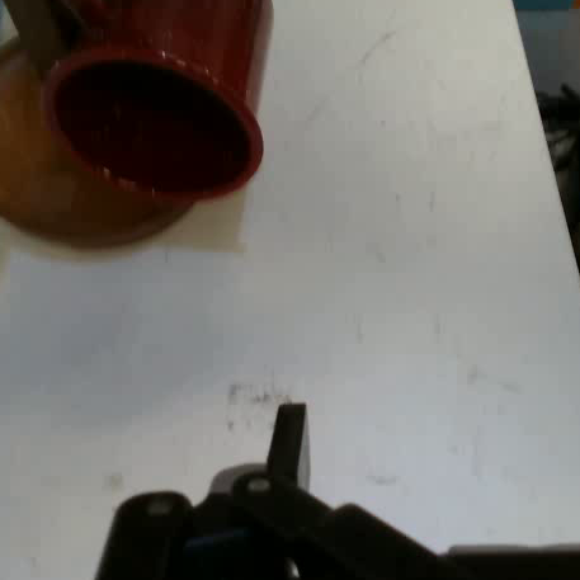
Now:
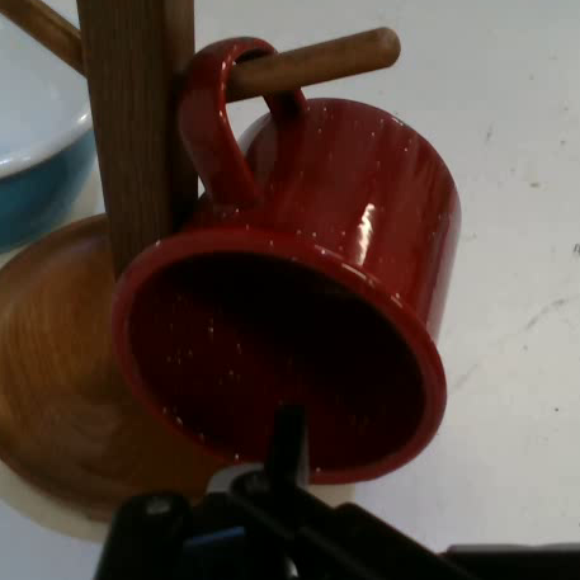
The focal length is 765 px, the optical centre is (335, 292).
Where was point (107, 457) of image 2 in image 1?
[74, 209]
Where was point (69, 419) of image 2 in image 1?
[42, 188]
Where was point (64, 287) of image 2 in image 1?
[11, 96]
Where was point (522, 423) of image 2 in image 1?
[359, 136]
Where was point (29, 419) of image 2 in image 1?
[16, 193]
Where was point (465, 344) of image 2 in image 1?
[317, 85]
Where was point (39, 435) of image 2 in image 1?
[26, 202]
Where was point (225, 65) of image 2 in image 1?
out of view
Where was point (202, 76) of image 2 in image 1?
out of view
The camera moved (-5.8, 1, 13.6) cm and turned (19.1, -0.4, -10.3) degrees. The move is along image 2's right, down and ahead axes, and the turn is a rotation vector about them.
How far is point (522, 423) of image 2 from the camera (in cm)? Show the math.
Match in image 1: (359, 136)
Lens distortion: small
Corrected for the turn = (359, 136) rotated by (-19.1, 0.4, 10.3) degrees = (368, 400)
Disparity in x = 368 - 522 = -154 px
Pixels from centre = 368 - 335 = 33 px
Depth = (focal length * move right - pixels from centre * move ahead) / disparity = (765 * (-5.8) - 33 * 13.6) / (-154) = (-4437 - 448.8) / (-154) = -4885.8 / (-154) = 31.7 cm
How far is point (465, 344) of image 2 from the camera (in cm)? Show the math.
Match in image 1: (317, 85)
Lens distortion: small
Corrected for the turn = (317, 85) rotated by (-19.1, 0.4, 10.3) degrees = (336, 344)
Disparity in x = 336 - 465 = -129 px
Pixels from centre = 336 - 335 = 1 px
Depth = (focal length * move right - pixels from centre * move ahead) / disparity = (765 * (-5.8) - 1 * 13.6) / (-129) = (-4437 - 13.6) / (-129) = -4450.6 / (-129) = 34.5 cm
